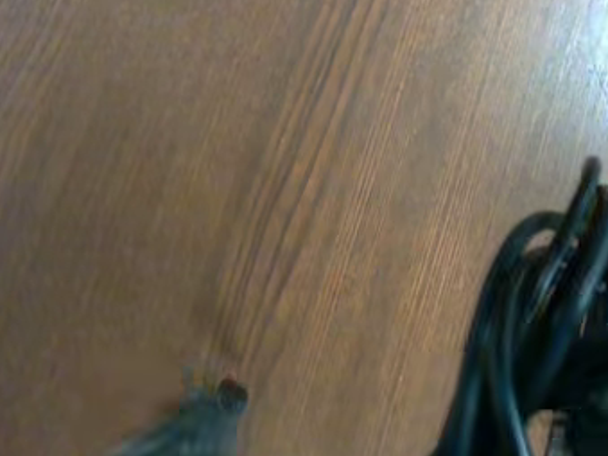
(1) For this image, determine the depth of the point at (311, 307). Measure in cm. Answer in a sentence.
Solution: The point at (311, 307) sits about 32 centimetres away.
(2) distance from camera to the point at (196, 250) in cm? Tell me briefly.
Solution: 33 centimetres or so.
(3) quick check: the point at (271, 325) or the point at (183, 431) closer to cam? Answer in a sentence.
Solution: I'd say the point at (183, 431).
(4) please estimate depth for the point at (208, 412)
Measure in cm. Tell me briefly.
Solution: Somewhere near 9 centimetres.
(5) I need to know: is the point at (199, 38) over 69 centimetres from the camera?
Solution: no
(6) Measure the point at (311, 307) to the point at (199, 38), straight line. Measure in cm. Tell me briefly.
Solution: Close to 17 centimetres.
